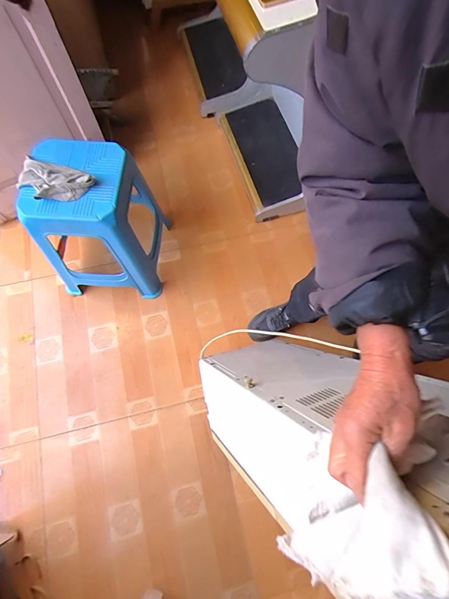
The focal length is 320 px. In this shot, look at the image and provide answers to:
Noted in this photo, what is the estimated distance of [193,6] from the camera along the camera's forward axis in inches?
67.45

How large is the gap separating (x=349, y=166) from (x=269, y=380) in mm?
495

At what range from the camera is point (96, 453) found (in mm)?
1073

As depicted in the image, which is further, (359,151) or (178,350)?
(178,350)

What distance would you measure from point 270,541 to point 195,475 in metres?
0.305

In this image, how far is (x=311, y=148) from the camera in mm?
345

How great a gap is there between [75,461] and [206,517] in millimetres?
465

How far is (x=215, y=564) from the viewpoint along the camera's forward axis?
986 millimetres

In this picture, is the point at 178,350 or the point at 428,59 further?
the point at 178,350

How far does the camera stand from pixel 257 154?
4.947ft

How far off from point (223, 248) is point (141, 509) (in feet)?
3.244

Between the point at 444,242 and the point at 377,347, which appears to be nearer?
the point at 377,347

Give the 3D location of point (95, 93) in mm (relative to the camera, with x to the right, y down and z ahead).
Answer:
(-510, -812, 1265)

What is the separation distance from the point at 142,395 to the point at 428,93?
1.139 meters

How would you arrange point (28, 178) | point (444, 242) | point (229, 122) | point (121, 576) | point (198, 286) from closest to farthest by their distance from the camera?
point (444, 242)
point (28, 178)
point (121, 576)
point (198, 286)
point (229, 122)

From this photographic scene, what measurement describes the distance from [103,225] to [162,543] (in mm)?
975

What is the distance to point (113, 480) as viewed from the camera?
104.9cm

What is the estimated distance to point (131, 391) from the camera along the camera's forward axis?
114.2cm

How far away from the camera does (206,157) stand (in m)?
1.539

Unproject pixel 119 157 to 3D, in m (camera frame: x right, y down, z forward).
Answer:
(-0.303, -0.406, 0.920)

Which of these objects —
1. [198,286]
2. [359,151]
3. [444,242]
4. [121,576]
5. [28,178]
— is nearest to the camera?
[359,151]

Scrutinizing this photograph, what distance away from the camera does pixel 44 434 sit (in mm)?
1079

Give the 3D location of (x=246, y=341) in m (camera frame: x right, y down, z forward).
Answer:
(0.083, 0.155, 1.193)
